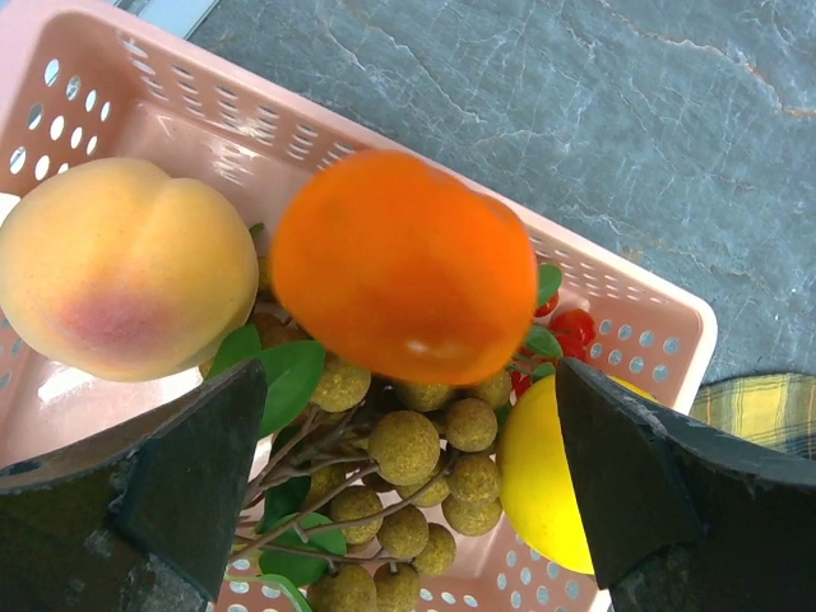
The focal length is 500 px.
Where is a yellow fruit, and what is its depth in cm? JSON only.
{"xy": [546, 476], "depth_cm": 18.7}
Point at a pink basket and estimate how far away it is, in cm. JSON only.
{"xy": [643, 302], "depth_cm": 25.1}
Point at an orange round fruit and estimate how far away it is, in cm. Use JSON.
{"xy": [402, 265], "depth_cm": 13.8}
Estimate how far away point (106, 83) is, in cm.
18.3
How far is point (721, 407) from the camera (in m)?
0.35
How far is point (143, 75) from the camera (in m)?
0.18
